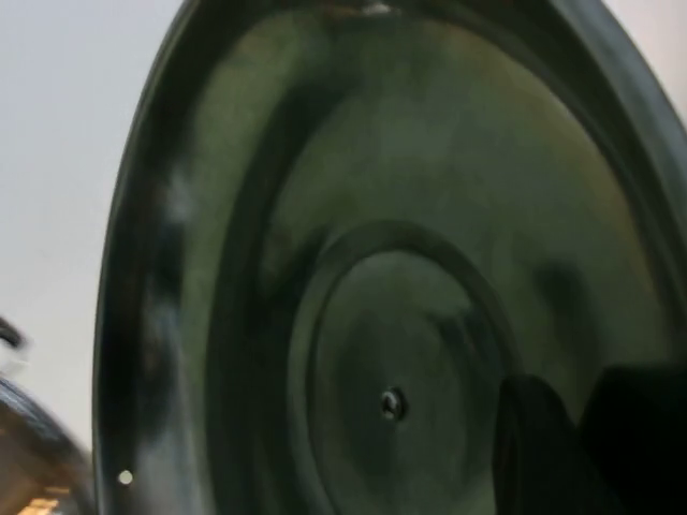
Is pixel (66, 208) at less than 80 centimetres from the camera? Reply YES or NO. YES
From pixel (135, 24), how far is pixel (66, 208)? Tell me briefly. Looks like 19.3 centimetres.
nearer the camera? pixel (38, 47) or pixel (82, 244)
Tell me briefly. Pixel (38, 47) is the nearer one.
Estimate, in the real 3D scene, the distance from pixel (82, 244) to pixel (38, 47). Tell me briefly. Close to 21.4 centimetres.
